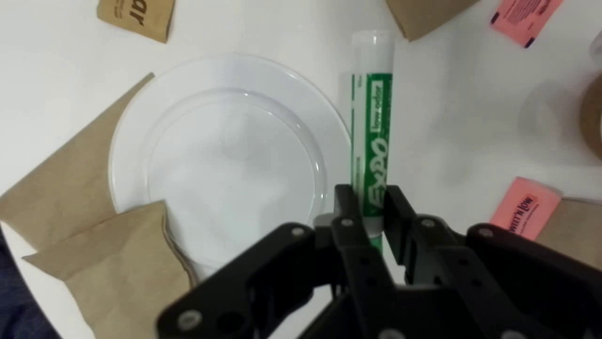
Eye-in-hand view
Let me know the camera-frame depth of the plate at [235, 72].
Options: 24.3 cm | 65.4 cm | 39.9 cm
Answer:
24.3 cm
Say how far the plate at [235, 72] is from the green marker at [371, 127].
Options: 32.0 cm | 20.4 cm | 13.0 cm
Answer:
13.0 cm
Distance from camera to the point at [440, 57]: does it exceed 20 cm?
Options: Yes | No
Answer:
Yes
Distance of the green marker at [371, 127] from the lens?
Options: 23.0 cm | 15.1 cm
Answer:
15.1 cm
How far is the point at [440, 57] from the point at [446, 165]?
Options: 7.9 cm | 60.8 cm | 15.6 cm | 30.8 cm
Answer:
7.9 cm
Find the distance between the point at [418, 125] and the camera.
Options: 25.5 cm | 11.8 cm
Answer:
25.5 cm
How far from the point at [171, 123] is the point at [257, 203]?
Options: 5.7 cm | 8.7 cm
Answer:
8.7 cm
